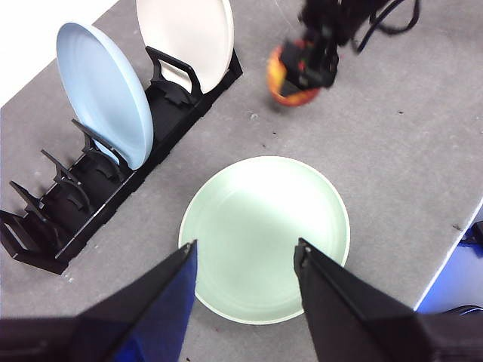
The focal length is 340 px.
Relative to my fingers, the green plate at <263, 237> is on my right.
Along the gripper's pointing direction, the green plate at <263, 237> lies ahead of the fingertips by 24.8 cm.
